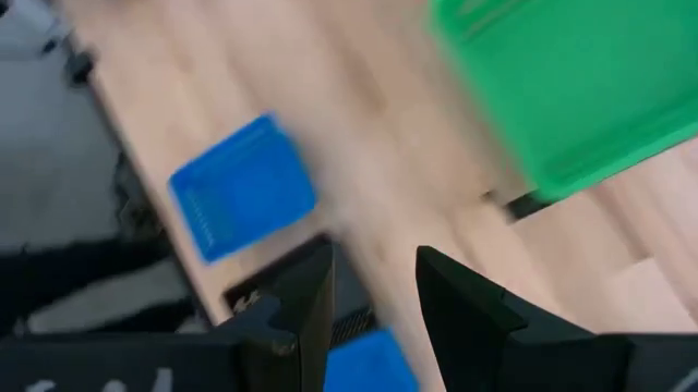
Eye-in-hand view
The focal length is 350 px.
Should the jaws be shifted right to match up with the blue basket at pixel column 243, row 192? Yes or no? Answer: no
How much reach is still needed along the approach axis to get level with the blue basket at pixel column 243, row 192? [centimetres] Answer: 33.0
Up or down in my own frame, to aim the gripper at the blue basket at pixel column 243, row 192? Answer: down
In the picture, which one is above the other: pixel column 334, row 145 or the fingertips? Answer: pixel column 334, row 145
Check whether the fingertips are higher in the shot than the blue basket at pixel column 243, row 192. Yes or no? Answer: no
